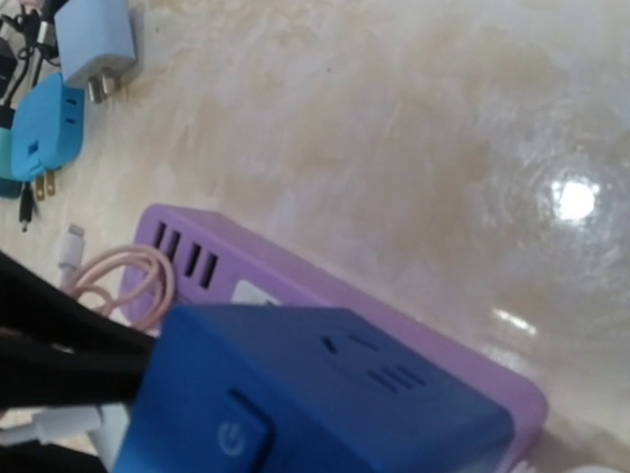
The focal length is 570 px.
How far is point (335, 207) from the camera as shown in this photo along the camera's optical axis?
198 mm

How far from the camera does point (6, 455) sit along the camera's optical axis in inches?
6.22

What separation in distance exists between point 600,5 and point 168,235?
0.532 feet

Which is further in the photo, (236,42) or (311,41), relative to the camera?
(236,42)

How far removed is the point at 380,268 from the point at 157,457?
100 mm

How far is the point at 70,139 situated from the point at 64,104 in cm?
2.1

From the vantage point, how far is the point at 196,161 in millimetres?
247

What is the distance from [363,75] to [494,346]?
0.340 ft

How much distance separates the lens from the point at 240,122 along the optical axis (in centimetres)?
23.2

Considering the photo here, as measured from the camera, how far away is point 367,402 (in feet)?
0.328

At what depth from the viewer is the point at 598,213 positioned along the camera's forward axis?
145mm

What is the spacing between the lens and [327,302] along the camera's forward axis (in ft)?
0.539

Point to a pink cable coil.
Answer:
[118,281]

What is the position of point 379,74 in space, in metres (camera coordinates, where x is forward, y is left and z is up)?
(0.193, -0.022, 0.057)

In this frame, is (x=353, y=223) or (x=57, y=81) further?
(x=57, y=81)

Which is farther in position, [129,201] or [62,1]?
[62,1]

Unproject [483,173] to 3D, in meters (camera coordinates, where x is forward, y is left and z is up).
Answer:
(0.167, -0.051, 0.019)

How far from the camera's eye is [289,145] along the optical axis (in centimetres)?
21.4
